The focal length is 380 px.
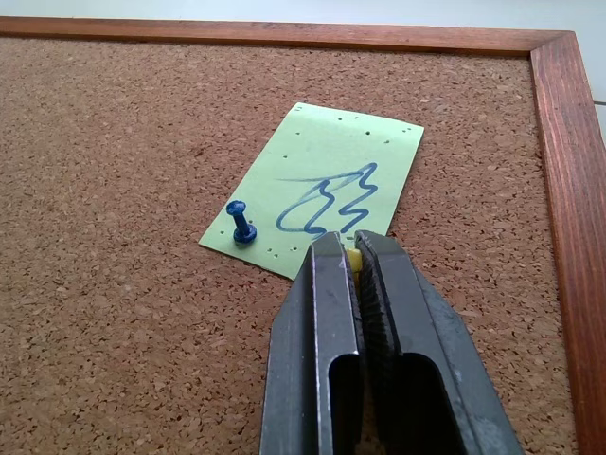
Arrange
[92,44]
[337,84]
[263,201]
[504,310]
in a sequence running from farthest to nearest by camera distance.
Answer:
1. [92,44]
2. [337,84]
3. [263,201]
4. [504,310]

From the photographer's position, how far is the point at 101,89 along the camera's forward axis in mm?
174

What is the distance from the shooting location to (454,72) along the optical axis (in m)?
0.153

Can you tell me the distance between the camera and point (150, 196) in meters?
0.130

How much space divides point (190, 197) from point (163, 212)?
0.034 feet

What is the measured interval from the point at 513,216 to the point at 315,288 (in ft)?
0.236

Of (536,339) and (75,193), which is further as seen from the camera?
(75,193)

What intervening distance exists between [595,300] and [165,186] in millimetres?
132

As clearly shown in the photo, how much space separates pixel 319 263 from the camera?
8.1 cm

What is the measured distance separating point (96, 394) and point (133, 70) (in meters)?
0.152

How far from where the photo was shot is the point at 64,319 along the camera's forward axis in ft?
0.344

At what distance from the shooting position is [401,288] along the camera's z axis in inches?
2.84

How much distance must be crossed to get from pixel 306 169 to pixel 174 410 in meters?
0.082

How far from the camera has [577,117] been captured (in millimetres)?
127

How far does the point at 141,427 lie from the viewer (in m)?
0.086

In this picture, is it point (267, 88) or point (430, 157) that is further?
point (267, 88)

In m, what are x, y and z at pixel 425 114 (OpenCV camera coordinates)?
(0.048, -0.043, 0.139)

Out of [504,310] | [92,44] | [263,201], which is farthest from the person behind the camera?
[92,44]

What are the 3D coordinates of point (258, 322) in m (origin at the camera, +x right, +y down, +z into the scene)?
(-0.010, 0.025, 0.098)

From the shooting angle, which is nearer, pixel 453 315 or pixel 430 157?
pixel 453 315

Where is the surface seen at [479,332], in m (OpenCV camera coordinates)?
(0.045, 0.026, 0.090)

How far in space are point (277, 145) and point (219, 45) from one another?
0.085 metres

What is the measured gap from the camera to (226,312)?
0.101 meters
